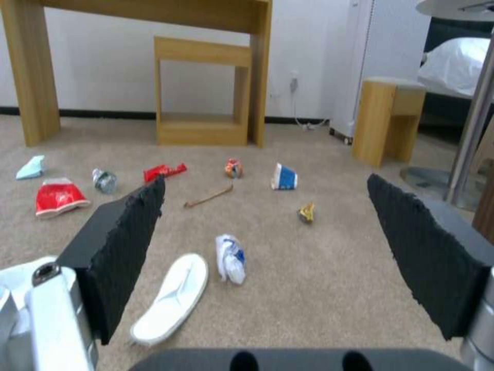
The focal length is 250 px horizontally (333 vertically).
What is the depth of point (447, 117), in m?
2.48
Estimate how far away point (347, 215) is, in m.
1.04
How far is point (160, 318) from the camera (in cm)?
53.5
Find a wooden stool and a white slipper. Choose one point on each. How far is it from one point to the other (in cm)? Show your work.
Wooden stool: at (391, 102), depth: about 147.0 cm
White slipper: at (186, 280), depth: about 62.2 cm
Difference in the image plane: about 116.2 cm
Depth difference = 147.0 - 62.2 = 84.8 cm
Straight-line distance = sqrt(difference in the image plane^2 + depth difference^2) = sqrt(116.2^2 + 84.8^2) = 143.9 cm
